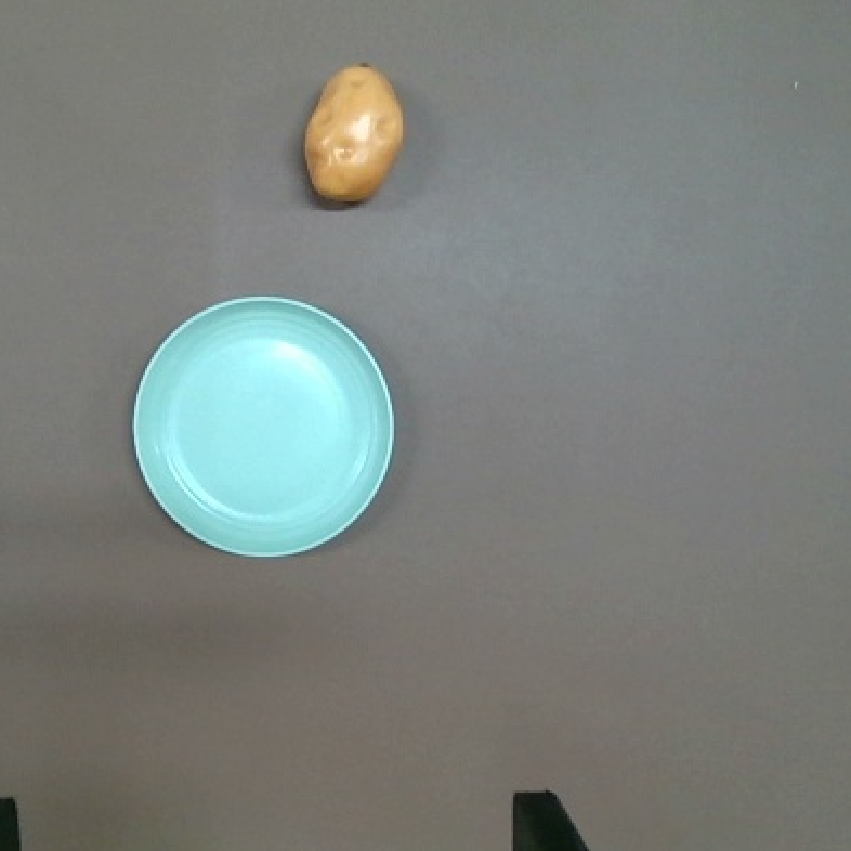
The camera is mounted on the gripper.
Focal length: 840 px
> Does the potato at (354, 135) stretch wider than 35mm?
Yes
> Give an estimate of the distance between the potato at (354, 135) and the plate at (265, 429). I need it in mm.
Approx. 218mm
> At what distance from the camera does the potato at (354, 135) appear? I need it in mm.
Approx. 556mm
